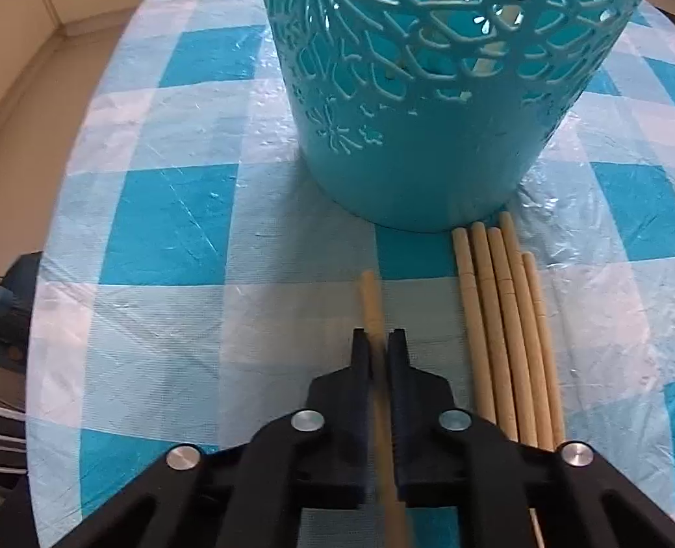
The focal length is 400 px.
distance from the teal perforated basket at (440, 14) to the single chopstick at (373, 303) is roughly 9.6 centimeters
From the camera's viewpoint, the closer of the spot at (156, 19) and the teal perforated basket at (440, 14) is the teal perforated basket at (440, 14).
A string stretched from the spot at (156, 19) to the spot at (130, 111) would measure 9.7 centimeters.
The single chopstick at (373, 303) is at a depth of 13.8 centimeters.
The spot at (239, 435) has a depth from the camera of 11.9 centimeters.
